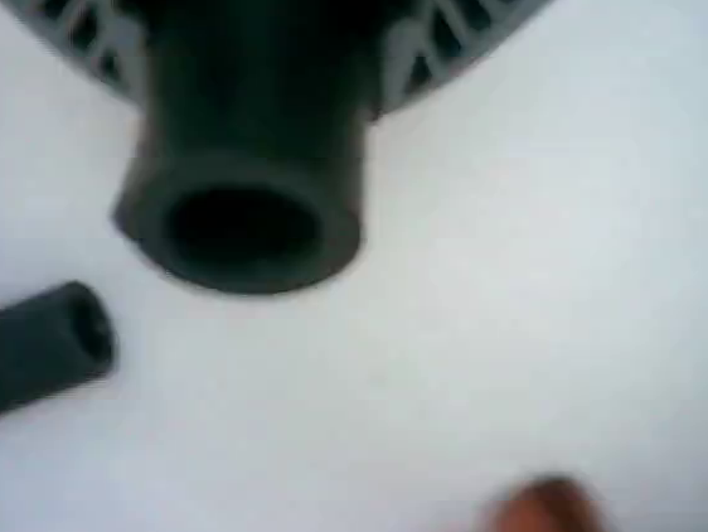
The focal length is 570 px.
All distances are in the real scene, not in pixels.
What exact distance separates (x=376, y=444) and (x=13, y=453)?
5.07 inches

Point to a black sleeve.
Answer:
[245,214]

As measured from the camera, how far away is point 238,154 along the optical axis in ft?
0.163

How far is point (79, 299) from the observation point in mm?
219

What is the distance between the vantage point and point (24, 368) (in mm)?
198

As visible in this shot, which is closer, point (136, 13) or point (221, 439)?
point (136, 13)

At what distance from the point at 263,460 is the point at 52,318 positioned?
0.089m

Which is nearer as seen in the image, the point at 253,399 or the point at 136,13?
the point at 136,13

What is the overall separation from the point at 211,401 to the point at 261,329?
3.3 centimetres

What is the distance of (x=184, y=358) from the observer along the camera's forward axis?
0.223 metres

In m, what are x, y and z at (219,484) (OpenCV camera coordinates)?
(-0.047, 0.076, 0.200)

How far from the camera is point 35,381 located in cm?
19.8

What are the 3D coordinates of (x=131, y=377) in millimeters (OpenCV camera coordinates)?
(-84, 42, 220)

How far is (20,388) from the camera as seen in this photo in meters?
0.197

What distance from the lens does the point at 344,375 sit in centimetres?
21.8

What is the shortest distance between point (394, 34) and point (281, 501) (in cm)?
17.5

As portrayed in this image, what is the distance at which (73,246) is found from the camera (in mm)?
247
